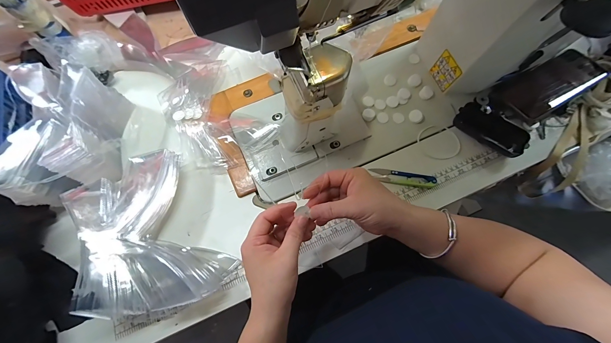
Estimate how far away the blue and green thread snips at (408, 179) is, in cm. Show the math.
Edges: (368, 171), (437, 181)
True span ≈ 11.2 cm
Apparent span = √((437 − 368)² + (181 − 171)²) = 70 px
Focal length ≈ 260 px
Depth = focal length × true span / apparent span = 260 × 11.2 / 70 = 41.6 cm
